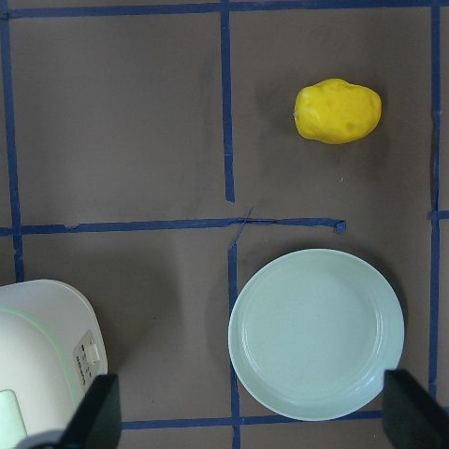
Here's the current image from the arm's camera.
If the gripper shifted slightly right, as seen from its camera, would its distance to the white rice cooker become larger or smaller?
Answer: Larger
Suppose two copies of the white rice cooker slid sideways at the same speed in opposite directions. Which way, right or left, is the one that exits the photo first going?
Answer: Left
